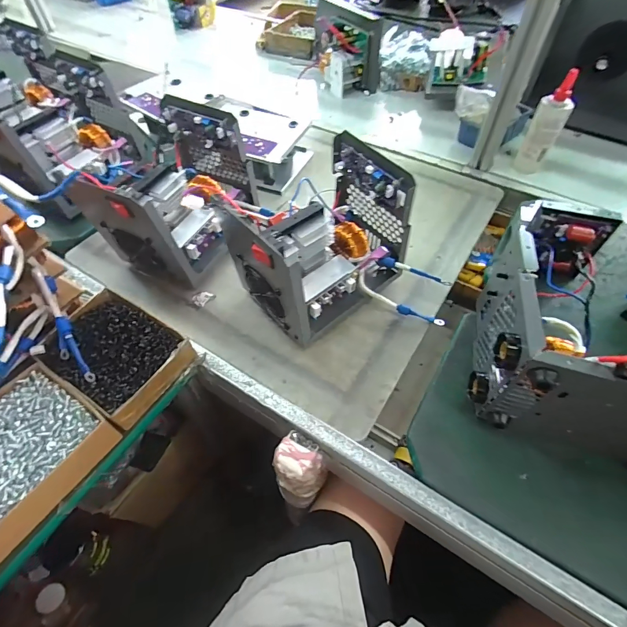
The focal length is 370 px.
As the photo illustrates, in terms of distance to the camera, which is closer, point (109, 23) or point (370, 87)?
point (370, 87)

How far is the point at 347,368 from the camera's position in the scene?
51.7 centimetres

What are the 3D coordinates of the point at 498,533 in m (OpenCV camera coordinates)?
(0.197, 0.234, 0.397)

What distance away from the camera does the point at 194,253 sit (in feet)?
1.898

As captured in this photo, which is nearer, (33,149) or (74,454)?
(74,454)

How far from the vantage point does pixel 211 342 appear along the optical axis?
1.774 ft

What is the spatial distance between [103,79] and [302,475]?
0.719m

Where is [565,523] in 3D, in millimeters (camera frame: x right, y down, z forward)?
(274, 228, 405)

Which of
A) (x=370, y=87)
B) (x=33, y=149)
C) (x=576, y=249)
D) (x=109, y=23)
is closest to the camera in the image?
(x=576, y=249)

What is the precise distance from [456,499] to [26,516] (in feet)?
1.514

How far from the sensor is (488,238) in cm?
71.7

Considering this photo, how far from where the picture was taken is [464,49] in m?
0.810

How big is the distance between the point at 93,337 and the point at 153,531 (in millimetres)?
689

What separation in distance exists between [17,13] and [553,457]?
7.123 ft

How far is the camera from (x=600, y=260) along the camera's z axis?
605 mm

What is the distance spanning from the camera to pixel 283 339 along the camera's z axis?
0.544 metres

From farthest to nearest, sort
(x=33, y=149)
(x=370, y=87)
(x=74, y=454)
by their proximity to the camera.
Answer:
1. (x=370, y=87)
2. (x=33, y=149)
3. (x=74, y=454)

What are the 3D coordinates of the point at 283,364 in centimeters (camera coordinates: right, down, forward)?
(-4.2, 7.1, 52.4)

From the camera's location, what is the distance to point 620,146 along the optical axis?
79.8 cm

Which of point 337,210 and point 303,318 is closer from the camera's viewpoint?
point 303,318

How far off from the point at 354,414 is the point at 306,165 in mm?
549

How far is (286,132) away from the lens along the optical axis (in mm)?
756

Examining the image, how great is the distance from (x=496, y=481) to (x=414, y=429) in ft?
0.338
